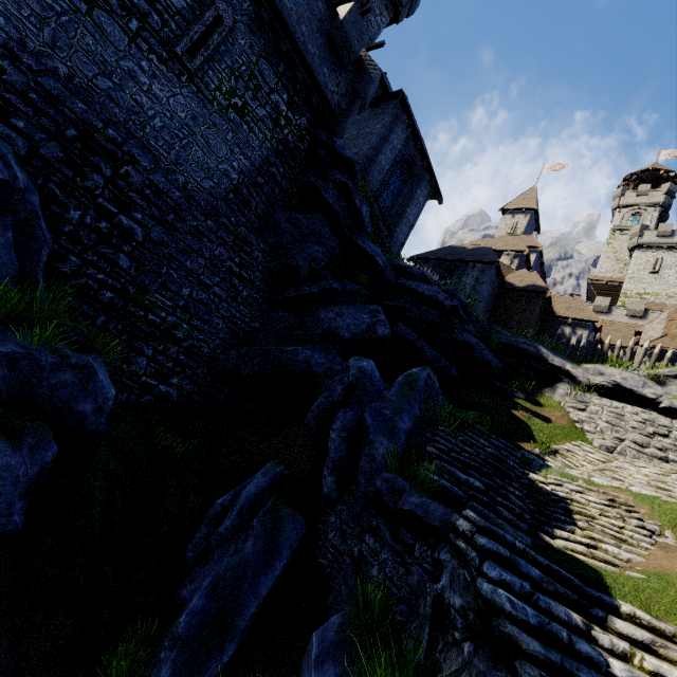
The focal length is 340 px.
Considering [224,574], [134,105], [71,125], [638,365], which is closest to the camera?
[224,574]

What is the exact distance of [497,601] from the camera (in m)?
3.67

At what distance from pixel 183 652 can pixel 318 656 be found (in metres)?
2.18

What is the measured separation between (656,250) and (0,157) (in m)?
60.4

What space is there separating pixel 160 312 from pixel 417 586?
32.6 ft

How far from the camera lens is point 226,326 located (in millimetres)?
12492

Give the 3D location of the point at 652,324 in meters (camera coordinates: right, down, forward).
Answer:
(20.91, -0.95, 22.56)

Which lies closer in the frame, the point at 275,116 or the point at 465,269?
the point at 275,116

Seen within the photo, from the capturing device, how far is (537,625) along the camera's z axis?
11.8 feet

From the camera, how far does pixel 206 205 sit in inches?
468

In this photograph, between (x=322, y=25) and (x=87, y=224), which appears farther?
(x=322, y=25)

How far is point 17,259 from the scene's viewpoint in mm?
7293

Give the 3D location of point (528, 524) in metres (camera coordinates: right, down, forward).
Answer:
(3.83, 3.74, 6.82)

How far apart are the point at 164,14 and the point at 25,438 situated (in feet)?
39.1

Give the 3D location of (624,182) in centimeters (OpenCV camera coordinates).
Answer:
(4567, -2491, 5403)

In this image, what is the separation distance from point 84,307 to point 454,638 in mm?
10540

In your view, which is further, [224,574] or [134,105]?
[134,105]

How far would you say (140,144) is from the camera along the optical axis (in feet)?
33.1

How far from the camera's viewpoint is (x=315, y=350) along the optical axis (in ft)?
41.1

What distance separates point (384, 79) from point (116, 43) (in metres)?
15.8

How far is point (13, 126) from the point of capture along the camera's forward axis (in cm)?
787

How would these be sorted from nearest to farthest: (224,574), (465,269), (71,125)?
(224,574) → (71,125) → (465,269)

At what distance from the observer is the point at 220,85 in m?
11.4
